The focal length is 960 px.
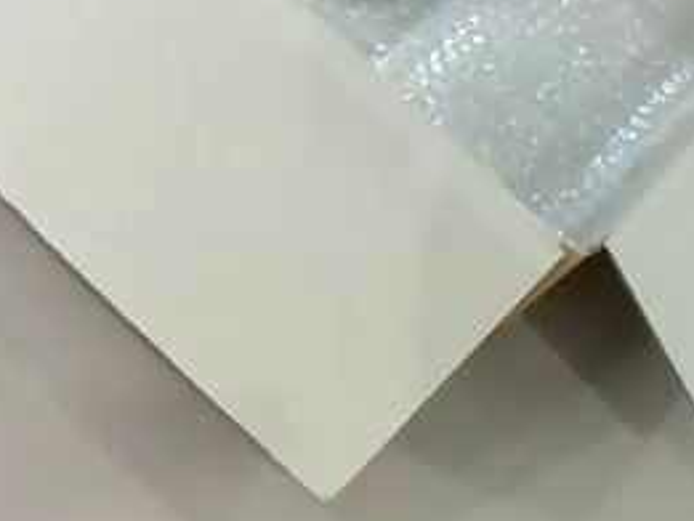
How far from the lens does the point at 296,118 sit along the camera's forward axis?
1.155 feet

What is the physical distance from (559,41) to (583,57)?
0.048 ft

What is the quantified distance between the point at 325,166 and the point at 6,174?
12.8 cm

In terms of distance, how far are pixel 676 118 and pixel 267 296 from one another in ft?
0.734

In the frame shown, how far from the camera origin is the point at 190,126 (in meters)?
0.358

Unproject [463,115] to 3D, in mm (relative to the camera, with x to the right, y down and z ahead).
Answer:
(54, -69, 451)

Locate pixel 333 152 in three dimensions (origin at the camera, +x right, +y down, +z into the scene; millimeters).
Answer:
(-5, -39, 351)

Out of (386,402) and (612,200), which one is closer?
(386,402)

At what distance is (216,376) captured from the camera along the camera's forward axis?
358 millimetres

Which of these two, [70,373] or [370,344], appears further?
[70,373]

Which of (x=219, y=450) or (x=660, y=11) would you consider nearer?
(x=219, y=450)

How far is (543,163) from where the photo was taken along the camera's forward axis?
45.0 centimetres

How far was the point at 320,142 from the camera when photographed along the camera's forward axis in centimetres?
35.1

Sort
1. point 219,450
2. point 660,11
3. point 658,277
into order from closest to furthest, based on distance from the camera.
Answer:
point 658,277 → point 219,450 → point 660,11

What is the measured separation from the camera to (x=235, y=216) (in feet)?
1.169

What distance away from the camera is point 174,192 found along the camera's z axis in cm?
35.9

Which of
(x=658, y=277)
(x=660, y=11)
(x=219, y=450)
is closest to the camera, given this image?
(x=658, y=277)

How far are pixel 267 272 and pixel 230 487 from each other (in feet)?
0.324

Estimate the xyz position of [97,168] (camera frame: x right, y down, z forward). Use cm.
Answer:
(-9.6, -3.6, 36.3)

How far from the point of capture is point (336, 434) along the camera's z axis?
35.3 centimetres

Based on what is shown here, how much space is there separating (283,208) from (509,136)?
14.5cm

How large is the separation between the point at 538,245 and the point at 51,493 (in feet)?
0.721

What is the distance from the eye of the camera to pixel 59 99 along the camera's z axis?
364 mm
